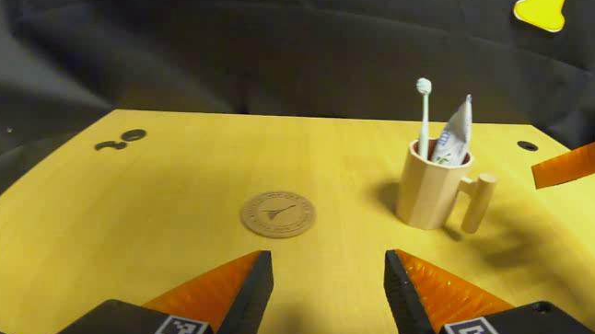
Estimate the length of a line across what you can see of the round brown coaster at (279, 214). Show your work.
Real size ~ 9.0 cm
Edges: (239, 214), (316, 214)
Size in pixels = 316 - 239 = 77 px
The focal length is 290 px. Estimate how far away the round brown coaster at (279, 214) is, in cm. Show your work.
Distance = focal length * real size / size in pixels = 290 * 9.0 / 77 = 33.9 cm
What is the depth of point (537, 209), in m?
0.352
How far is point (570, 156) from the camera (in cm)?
21.1
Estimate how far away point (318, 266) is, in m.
0.256
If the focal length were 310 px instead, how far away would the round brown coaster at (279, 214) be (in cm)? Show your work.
Distance = focal length * real size / size in pixels = 310 * 9.0 / 77 = 36.2 cm
